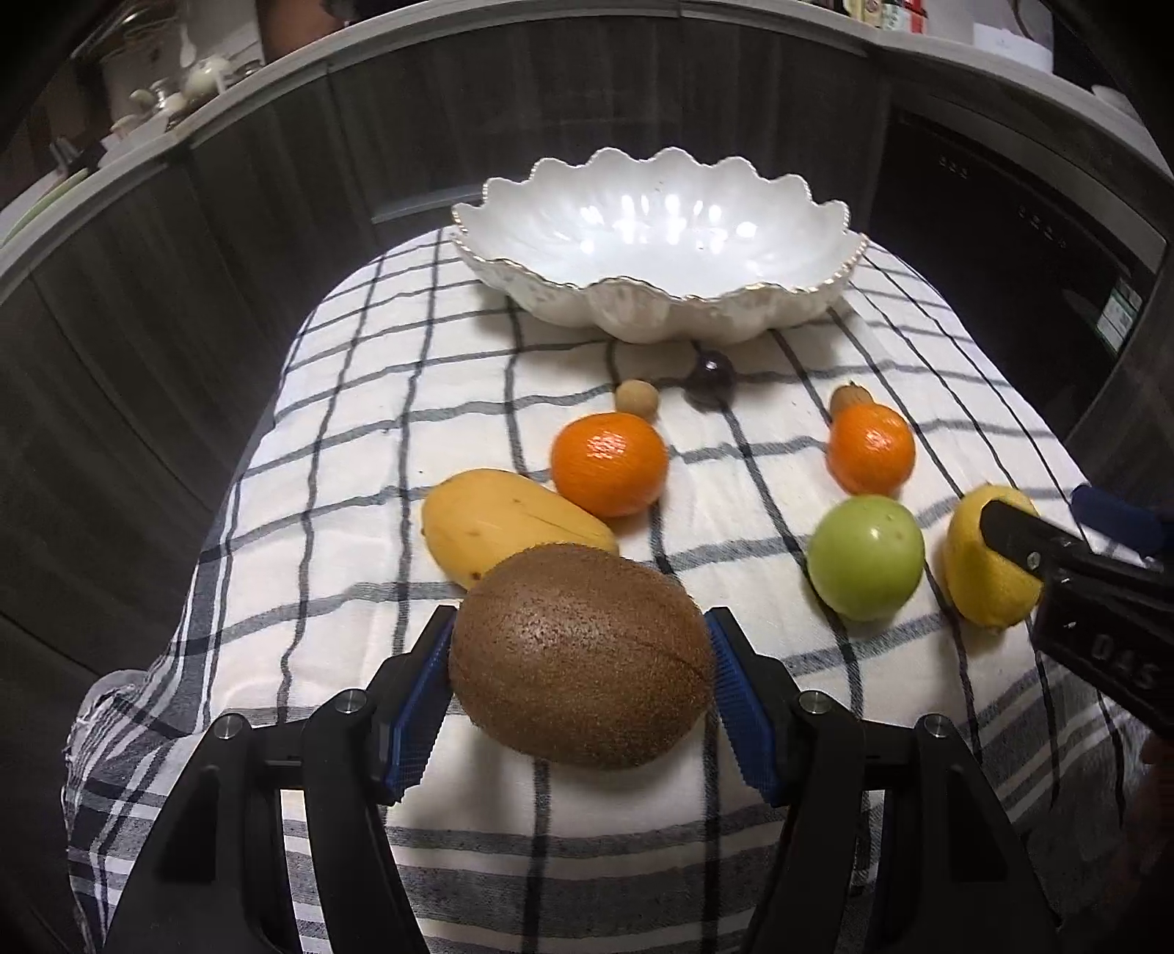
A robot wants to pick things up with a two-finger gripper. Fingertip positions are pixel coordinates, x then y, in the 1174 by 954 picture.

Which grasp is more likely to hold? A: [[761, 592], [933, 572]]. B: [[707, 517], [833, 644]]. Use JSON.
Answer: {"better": "A", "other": "slips"}

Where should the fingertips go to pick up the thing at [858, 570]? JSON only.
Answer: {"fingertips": [[798, 513], [910, 634]]}

